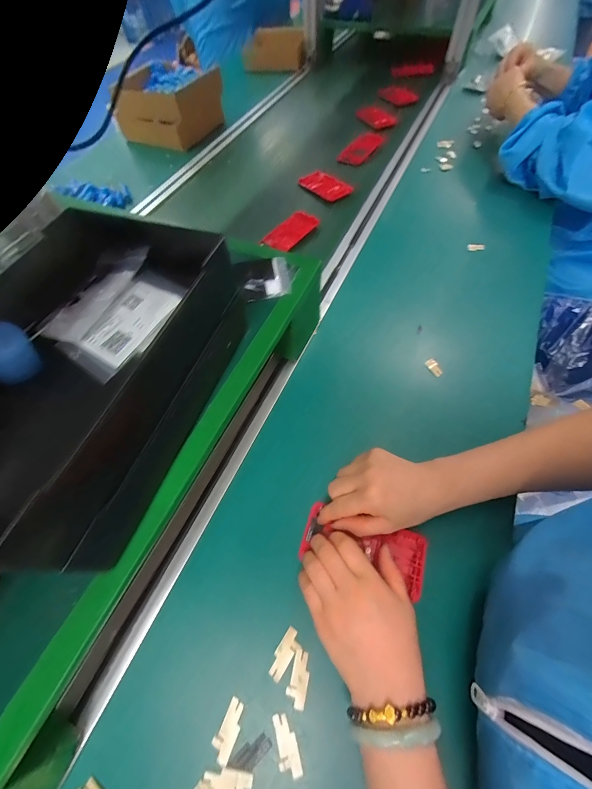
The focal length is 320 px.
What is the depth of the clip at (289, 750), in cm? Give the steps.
Endpoints: (282, 713), (294, 780)
True span ~ 5.7 cm
Span in the image = sqrt((294 - 282)**2 + (780 - 713)**2) = 68 px
Distance = focal length * true span / span in the image = 320 * 5.7 / 68 = 26.8 cm
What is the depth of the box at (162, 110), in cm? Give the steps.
Endpoints: (114, 111), (223, 111)
True span ~ 27.5 cm
Span in the image = 223 - 114 = 109 px
Distance = focal length * true span / span in the image = 320 * 27.5 / 109 = 80.7 cm
